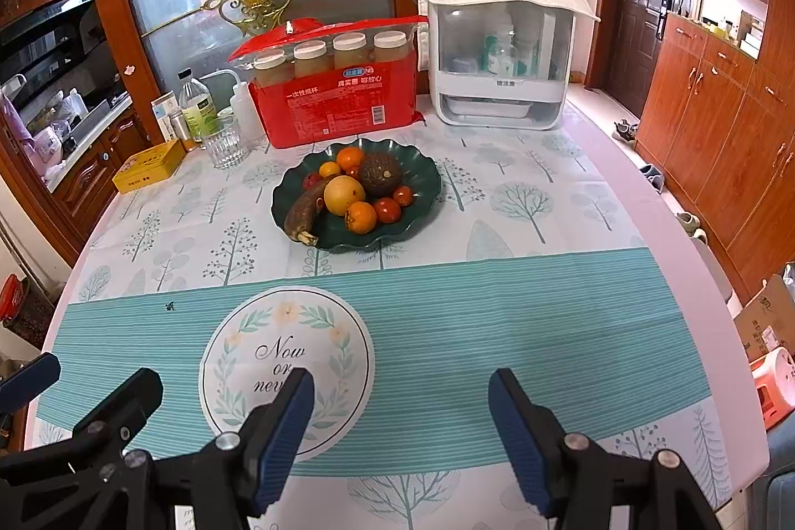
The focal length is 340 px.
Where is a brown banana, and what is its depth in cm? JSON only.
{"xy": [305, 209], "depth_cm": 40.9}
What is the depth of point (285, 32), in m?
0.42
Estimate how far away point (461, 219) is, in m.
0.44
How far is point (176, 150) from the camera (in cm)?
60.8
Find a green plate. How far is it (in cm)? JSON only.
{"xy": [419, 169], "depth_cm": 48.3}
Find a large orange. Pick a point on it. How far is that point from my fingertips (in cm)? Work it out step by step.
Where the fingertips would meet: at (403, 378), depth ≈ 12.9 cm
Large orange: at (342, 189), depth ≈ 41.7 cm
Ahead = object depth - fingertip depth = 41.7 - 12.9 = 28.8 cm
Right of the fingertips ≈ -7.5 cm
Down from the fingertips ≈ -15.8 cm
Distance = √(ahead² + right² + down²) = √(28.8² + (-7.5)² + (-15.8)²) = 33.7 cm
